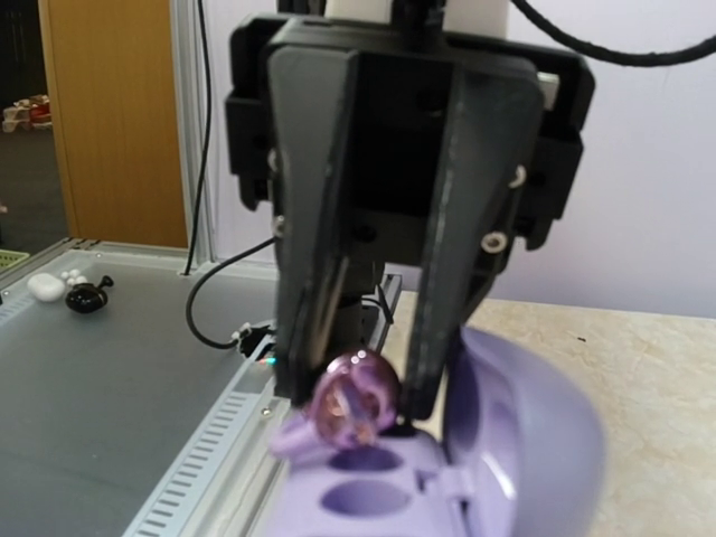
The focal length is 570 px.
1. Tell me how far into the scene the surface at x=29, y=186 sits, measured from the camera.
346.4 cm.
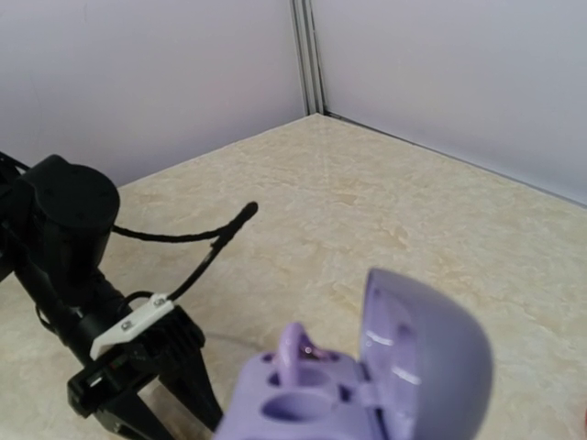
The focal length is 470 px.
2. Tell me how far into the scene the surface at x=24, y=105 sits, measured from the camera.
69.8 cm.
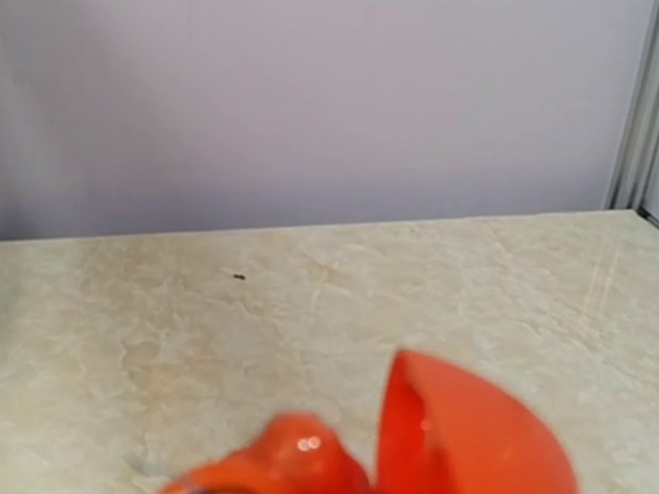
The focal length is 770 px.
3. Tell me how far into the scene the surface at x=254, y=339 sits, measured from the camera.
57.8 cm.
